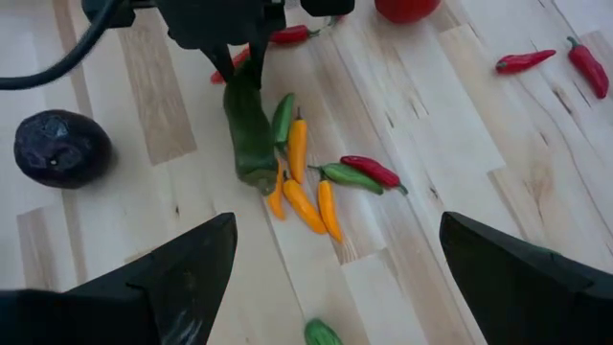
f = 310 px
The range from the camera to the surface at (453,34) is 12 inches.
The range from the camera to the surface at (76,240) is 11 inches.
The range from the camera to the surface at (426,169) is 11 inches.
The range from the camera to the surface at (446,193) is 11 inches.
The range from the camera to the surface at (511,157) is 11 inches.
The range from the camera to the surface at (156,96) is 12 inches.
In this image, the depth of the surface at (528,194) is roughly 11 inches.
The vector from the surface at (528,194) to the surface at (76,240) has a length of 16 inches.
